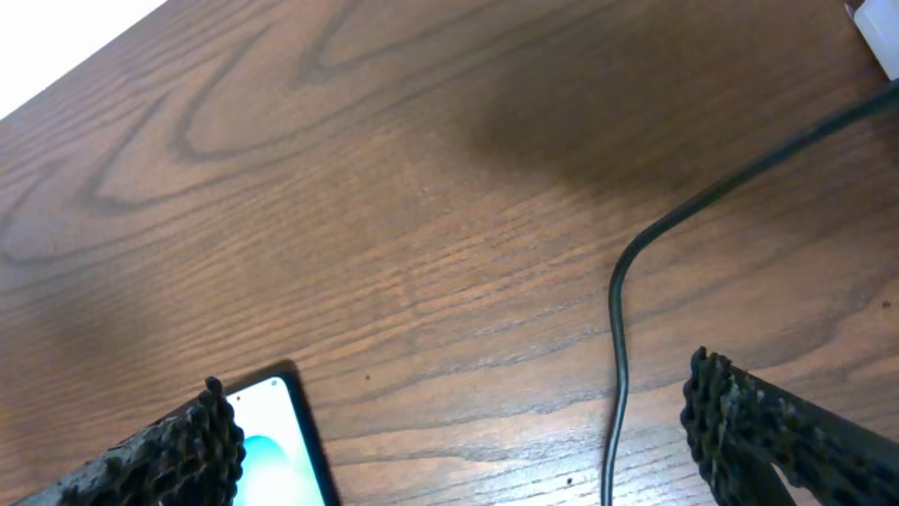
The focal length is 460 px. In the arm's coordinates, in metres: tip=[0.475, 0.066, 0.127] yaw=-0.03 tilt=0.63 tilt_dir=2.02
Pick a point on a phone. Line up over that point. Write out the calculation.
Phone: pixel (285, 478)
Where the gripper would land: (534, 355)
Gap right in the image ~ -0.137 m
Gap up in the image ~ -0.073 m
Image right, in the arm's axes = (cos(yaw), sin(yaw)) = (cos(-0.03), sin(-0.03)) = (1.000, -0.030)
Image up, in the arm's axes = (-sin(yaw), cos(yaw)) = (0.030, 1.000)
Move = gap right * image right + gap up * image up = -0.137 * (1.000, -0.030) + (-0.073) * (0.030, 1.000) = (-0.139, -0.069) m
New position = tip + move = (0.475, 0.066) + (-0.139, -0.069) = (0.336, -0.003) m
Distance to move = sqrt((-0.139)**2 + (-0.069)**2) = 0.155 m
Lined up before moving (within 0.02 m)? 0.155 >= 0.02, so no
